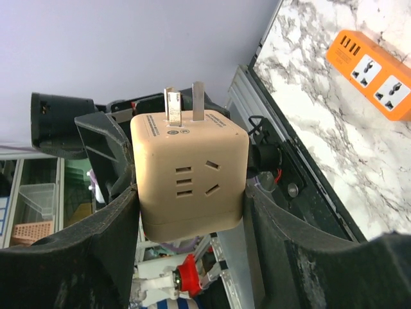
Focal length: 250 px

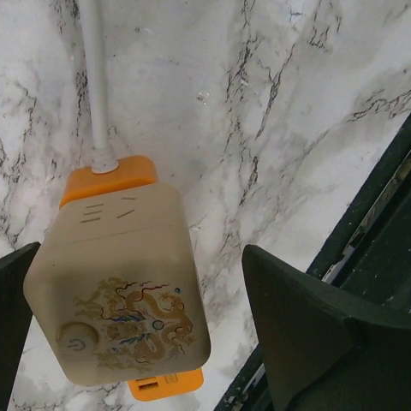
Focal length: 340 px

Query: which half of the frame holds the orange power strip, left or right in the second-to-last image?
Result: Right
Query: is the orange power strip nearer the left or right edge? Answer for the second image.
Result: Left
